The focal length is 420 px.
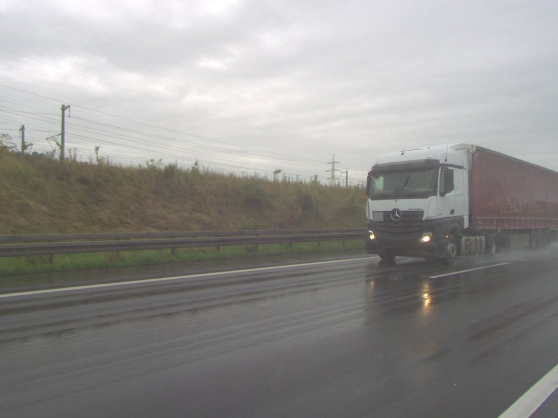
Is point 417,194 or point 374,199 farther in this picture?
point 374,199

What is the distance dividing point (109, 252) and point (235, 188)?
13.3 meters

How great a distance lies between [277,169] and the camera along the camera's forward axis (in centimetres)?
2971

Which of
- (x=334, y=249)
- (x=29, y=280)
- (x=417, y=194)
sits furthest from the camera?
(x=334, y=249)

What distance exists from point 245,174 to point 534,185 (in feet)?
53.5

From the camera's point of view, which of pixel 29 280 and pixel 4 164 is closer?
pixel 29 280

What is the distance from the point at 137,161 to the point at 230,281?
14599 millimetres

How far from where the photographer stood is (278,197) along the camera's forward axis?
89.1 ft

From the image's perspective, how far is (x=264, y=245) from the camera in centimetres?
1755

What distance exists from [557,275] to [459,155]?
4.53 metres

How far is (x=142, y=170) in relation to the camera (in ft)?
71.8

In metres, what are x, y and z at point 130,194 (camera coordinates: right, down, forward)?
(-6.93, -0.67, 18.81)

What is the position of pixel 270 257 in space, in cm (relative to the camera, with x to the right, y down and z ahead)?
(-35, 182, 1630)

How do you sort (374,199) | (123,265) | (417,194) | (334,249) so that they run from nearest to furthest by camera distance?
(123,265)
(417,194)
(374,199)
(334,249)

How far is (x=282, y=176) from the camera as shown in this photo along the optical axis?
30.9m

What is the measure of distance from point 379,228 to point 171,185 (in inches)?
443

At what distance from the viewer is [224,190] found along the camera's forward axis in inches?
920

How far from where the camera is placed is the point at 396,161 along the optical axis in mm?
14584

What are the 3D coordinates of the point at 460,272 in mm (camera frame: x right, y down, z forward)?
(4816, 1642, 11860)

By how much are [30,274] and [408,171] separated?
12.6 metres

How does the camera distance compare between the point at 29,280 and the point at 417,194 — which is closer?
the point at 29,280

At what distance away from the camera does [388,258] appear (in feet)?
50.9

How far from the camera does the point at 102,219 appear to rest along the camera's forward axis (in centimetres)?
1605
